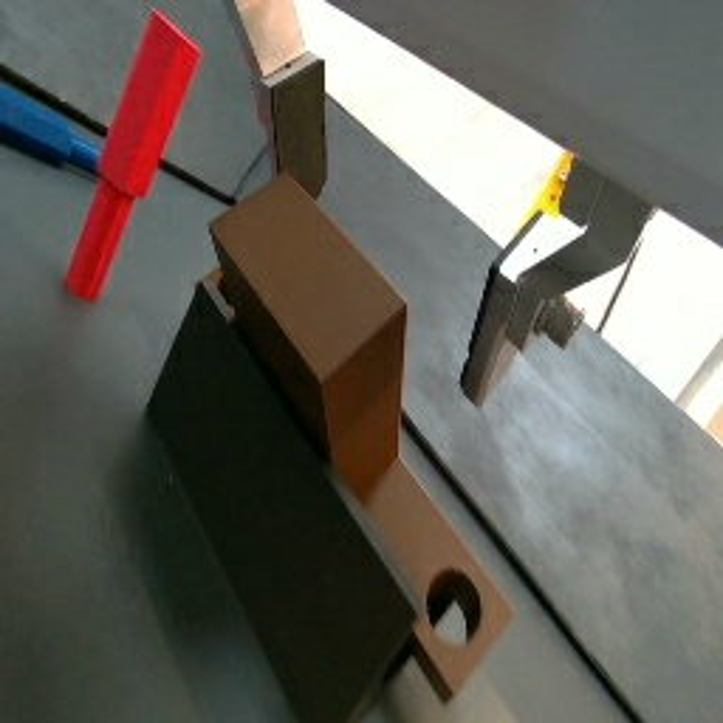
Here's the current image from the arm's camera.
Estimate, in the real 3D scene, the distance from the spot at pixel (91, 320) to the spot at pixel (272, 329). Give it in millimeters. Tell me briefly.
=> Around 119 mm, point to point.
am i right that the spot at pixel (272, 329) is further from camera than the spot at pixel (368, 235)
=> no
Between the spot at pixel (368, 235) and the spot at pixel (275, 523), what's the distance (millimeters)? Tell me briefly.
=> approx 368 mm
